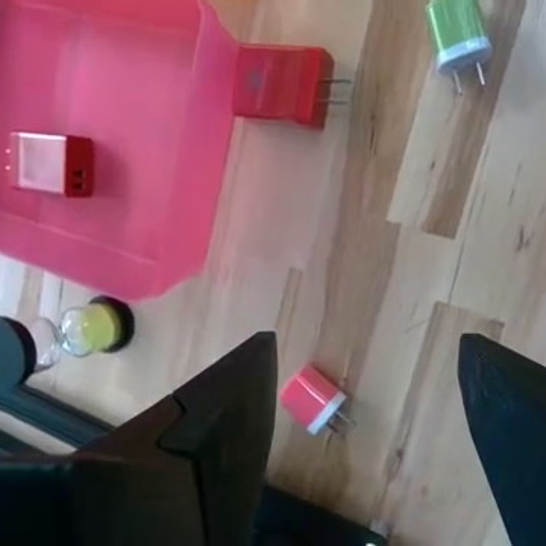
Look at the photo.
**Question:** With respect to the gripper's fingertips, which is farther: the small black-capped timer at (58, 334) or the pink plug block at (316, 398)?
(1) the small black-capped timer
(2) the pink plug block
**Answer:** (1)

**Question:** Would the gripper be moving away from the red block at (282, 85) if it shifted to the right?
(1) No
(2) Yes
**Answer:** (2)

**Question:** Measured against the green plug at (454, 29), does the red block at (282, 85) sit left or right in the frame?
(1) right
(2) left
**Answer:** (2)

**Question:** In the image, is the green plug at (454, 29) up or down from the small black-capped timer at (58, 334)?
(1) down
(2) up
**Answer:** (2)

